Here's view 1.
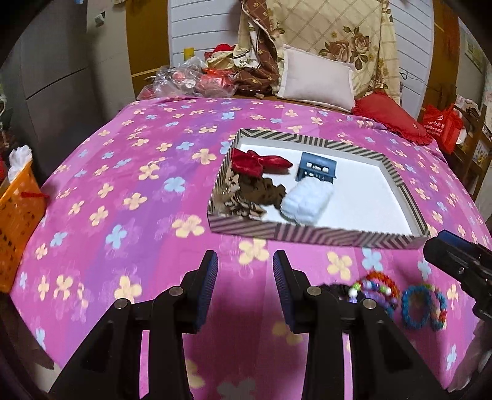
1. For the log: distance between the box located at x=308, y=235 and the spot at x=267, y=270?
Roughly 6.1 cm.
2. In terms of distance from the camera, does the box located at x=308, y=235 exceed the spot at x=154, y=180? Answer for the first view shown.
No.
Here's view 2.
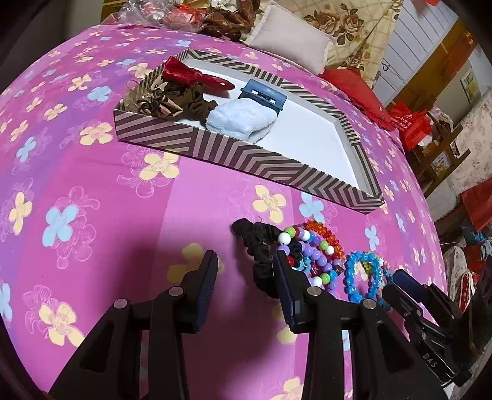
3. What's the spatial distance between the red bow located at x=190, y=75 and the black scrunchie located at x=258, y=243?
Roughly 19.7 cm.
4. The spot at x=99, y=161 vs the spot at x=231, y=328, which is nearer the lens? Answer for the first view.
The spot at x=231, y=328.
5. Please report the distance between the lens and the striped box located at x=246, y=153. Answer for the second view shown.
Roughly 16.1 cm.
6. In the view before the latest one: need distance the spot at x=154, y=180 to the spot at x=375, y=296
Roughly 37.2 cm.
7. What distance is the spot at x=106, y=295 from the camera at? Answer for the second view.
Roughly 9.2 cm.
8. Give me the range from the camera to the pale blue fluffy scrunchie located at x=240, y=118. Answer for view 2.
Roughly 16.6 cm.
